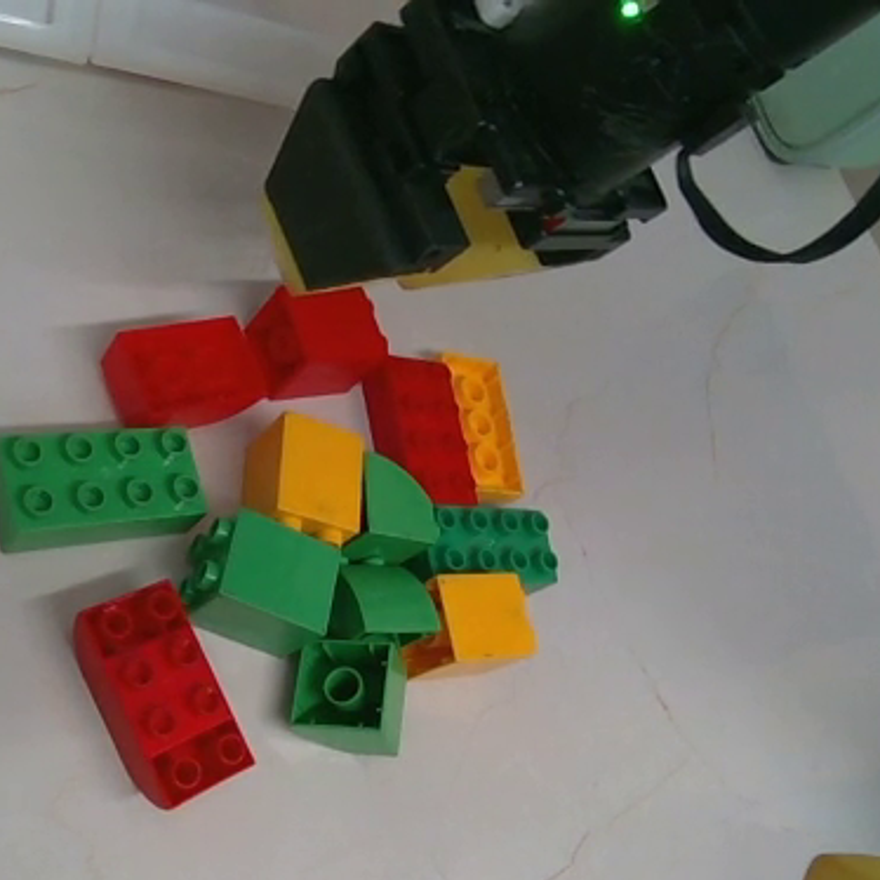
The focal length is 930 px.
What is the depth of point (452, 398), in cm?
37.6
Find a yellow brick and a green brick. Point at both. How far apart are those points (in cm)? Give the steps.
Yellow brick: pixel (304, 469), depth ≈ 31.0 cm
Green brick: pixel (74, 488), depth ≈ 27.9 cm
Offset in the image plane ≈ 7.0 cm
Depth offset = 31.0 - 27.9 = 3.1 cm
Distance = √(offset in the image plane² + depth offset²) = √(7.0² + 3.1²) = 7.7 cm
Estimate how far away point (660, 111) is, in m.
0.239
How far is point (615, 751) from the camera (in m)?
0.385
